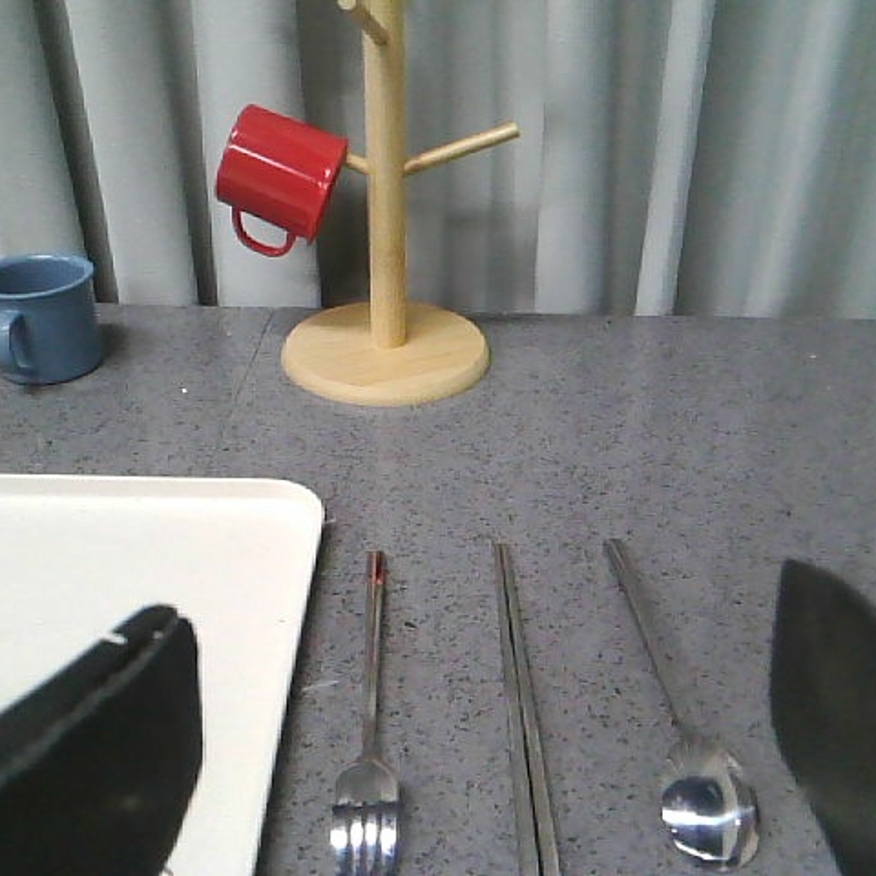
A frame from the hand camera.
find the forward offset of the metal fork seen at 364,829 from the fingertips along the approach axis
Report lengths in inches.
about 6.2 inches
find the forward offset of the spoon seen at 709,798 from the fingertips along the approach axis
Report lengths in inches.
about 7.0 inches
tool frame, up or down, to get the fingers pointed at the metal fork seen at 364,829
down
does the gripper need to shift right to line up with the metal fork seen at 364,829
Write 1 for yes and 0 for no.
0
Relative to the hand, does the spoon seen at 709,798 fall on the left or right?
right
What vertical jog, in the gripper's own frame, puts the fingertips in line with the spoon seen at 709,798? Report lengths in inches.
7.4 inches down
